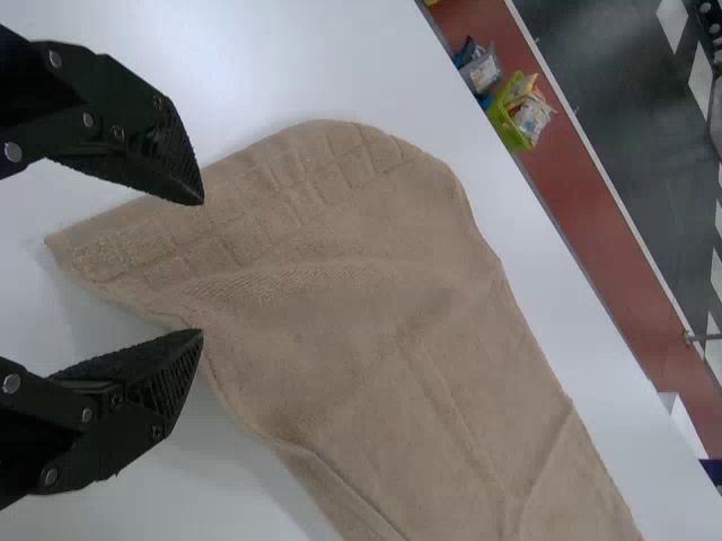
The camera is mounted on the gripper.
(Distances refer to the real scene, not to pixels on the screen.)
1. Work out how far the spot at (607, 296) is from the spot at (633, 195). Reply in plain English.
The distance from the spot at (607, 296) to the spot at (633, 195) is 1.1 m.
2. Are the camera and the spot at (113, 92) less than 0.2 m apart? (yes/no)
Yes
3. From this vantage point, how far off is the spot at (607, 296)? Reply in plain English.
The distance from the camera to the spot at (607, 296) is 2.5 m.
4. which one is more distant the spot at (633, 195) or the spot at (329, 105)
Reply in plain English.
Of the spot at (633, 195) and the spot at (329, 105), the camera is farther from the spot at (633, 195).
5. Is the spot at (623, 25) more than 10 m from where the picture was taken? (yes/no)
No
